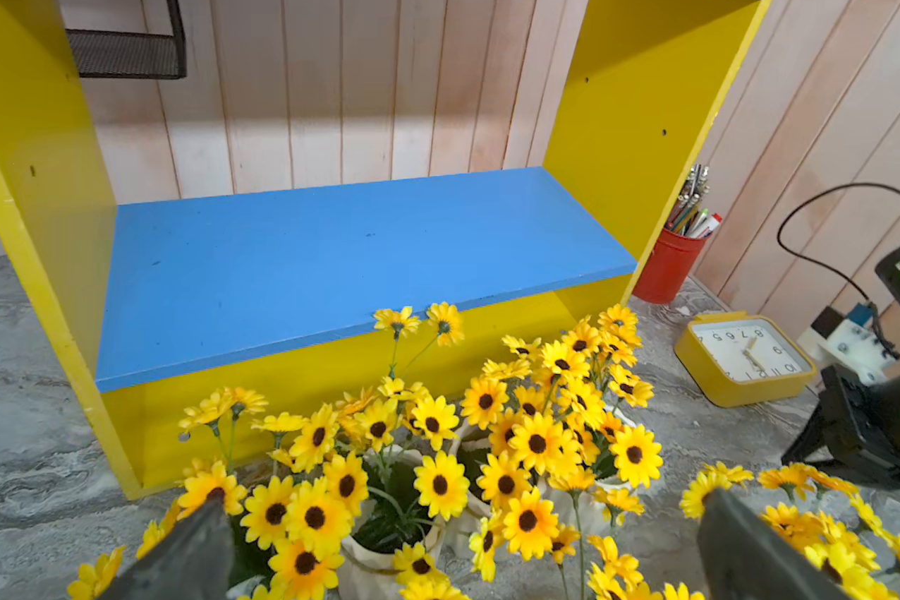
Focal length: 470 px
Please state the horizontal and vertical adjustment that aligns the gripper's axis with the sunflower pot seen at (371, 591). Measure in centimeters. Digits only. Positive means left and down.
6.5, 25.9
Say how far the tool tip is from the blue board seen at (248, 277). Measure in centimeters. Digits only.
34.9
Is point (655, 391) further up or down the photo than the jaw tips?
up
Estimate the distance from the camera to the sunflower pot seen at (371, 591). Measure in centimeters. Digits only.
32.7
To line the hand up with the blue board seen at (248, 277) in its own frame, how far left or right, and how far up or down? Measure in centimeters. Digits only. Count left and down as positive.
17.9, 11.2
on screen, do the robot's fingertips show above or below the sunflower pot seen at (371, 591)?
above
